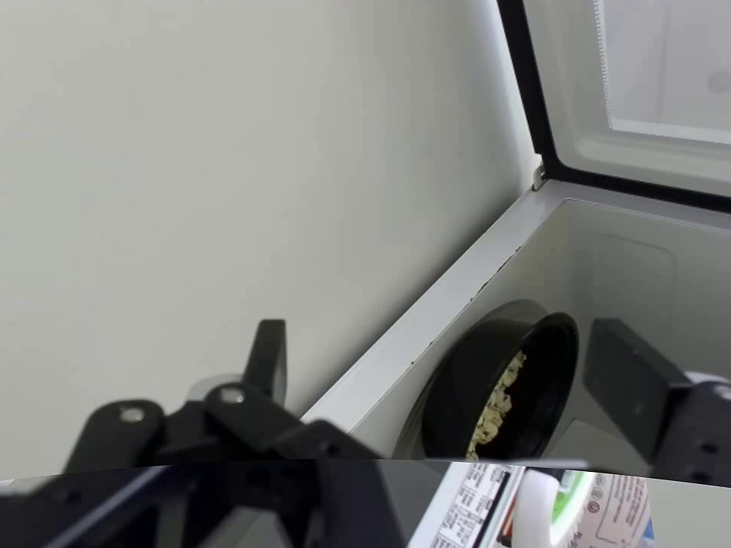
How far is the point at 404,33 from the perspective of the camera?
379 millimetres

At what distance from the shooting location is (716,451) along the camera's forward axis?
93 millimetres

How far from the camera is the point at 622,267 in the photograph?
53.7 cm

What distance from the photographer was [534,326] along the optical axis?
43.4cm

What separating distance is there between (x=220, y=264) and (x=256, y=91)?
0.101 m

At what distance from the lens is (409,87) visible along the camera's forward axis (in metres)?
0.399

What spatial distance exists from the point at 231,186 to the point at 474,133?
0.242 m

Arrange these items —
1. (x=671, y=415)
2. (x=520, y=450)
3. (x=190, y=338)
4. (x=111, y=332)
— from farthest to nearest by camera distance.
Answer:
(x=520, y=450) > (x=190, y=338) > (x=111, y=332) > (x=671, y=415)

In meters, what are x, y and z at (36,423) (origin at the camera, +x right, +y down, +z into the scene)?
(-0.167, 0.076, 0.274)

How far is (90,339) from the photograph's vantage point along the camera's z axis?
282 mm

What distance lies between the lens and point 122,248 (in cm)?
27.9

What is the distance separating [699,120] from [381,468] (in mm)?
417

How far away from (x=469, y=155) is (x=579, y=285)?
0.202 m

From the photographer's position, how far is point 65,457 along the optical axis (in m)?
0.292

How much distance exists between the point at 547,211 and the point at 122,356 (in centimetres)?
38.4

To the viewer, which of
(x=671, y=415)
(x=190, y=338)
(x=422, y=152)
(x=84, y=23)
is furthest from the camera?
(x=422, y=152)

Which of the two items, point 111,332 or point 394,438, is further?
point 394,438

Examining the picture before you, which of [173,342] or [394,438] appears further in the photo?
[394,438]

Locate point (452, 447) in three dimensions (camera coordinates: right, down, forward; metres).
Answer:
(0.062, 0.126, 0.408)

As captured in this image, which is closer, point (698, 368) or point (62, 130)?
point (62, 130)

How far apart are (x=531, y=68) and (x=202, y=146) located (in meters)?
0.284

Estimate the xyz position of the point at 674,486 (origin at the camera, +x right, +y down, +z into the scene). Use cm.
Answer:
(4.4, 3.1, 8.4)

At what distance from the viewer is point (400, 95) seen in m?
0.396
